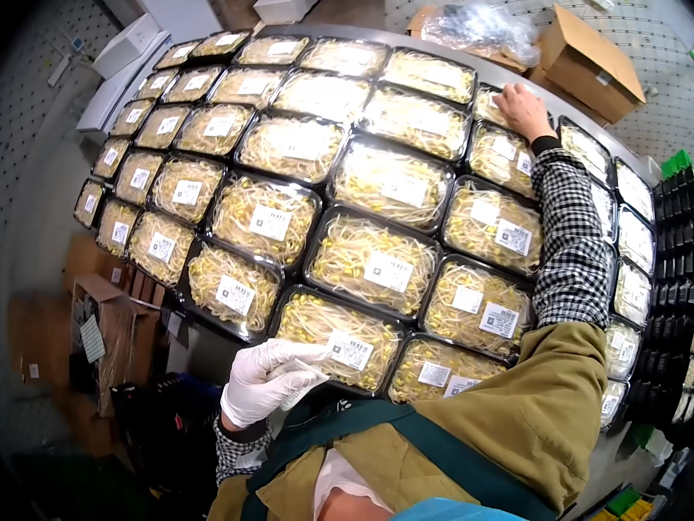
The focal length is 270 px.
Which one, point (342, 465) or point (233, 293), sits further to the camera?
point (233, 293)

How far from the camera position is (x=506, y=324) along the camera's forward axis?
1.098ft

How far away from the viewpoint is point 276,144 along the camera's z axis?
403mm

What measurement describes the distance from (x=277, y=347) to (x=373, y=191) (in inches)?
10.26

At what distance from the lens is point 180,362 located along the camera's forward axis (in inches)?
59.28

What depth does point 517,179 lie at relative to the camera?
357mm

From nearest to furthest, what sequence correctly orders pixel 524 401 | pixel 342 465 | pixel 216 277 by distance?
pixel 524 401, pixel 342 465, pixel 216 277

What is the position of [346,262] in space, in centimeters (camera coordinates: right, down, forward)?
(0.0, 0.3, 37.4)

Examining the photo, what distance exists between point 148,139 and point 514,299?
0.813 metres

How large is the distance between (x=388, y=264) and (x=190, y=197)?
0.350m

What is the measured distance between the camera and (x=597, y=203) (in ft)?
1.117

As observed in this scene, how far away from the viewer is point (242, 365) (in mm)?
226

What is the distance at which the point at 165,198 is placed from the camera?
41.2cm

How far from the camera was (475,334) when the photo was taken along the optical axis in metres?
0.343

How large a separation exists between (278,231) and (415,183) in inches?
8.43

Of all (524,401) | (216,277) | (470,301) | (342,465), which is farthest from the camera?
(216,277)

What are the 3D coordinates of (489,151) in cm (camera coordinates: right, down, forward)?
(23.1, -18.0, 36.9)

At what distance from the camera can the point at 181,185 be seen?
1.337ft

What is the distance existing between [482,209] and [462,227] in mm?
43

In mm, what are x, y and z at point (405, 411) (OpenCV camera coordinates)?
(65, 173, 268)

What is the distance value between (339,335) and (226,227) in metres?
0.243

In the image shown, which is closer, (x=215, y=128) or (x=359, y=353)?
(x=359, y=353)

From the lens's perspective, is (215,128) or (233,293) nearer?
(233,293)
